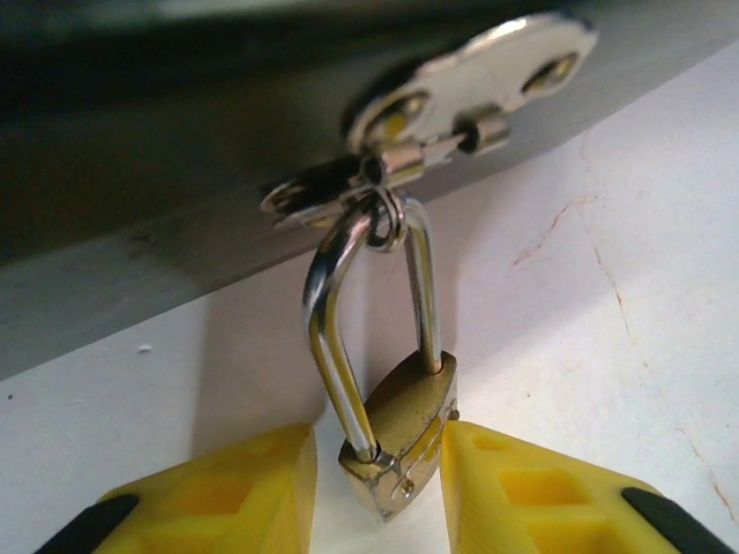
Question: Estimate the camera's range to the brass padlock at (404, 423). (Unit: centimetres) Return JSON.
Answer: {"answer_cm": 8.3}

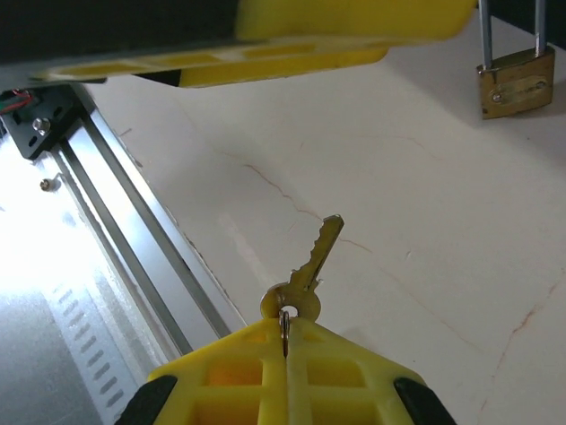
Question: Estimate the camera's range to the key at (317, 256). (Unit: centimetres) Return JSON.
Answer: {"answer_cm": 9.1}

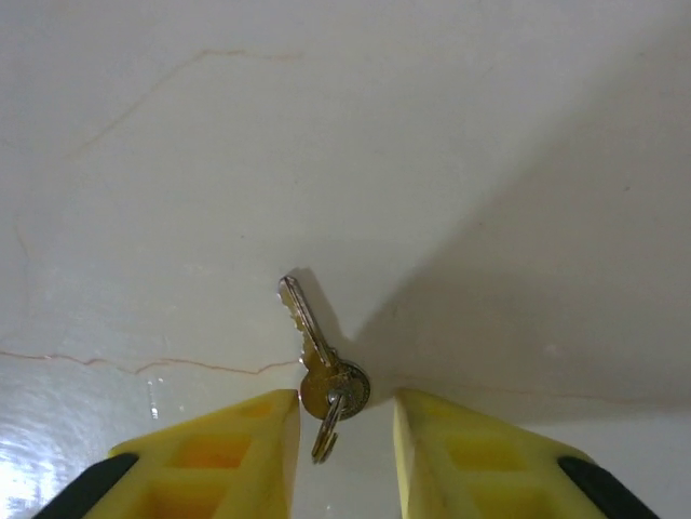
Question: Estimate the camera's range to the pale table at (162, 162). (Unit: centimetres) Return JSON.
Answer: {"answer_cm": 8.7}

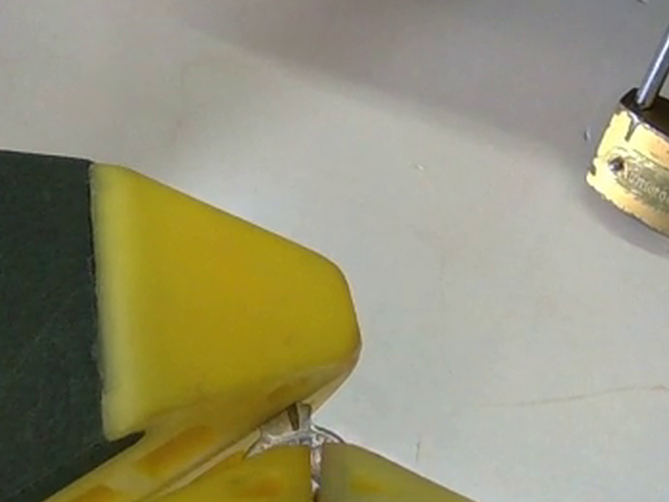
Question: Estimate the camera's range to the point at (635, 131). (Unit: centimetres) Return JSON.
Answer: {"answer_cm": 16.6}

